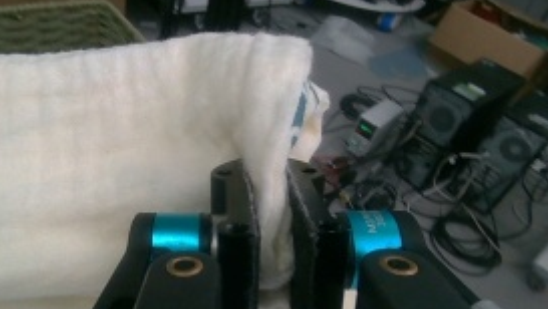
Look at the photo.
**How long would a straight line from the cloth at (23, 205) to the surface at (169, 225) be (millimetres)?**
69 millimetres

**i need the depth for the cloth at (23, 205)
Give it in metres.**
0.123 metres

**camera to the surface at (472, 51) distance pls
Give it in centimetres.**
232.7 centimetres

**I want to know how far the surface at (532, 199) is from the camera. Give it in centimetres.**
174.0 centimetres

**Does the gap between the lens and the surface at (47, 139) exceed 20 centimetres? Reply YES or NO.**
NO

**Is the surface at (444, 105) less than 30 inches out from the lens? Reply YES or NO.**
NO

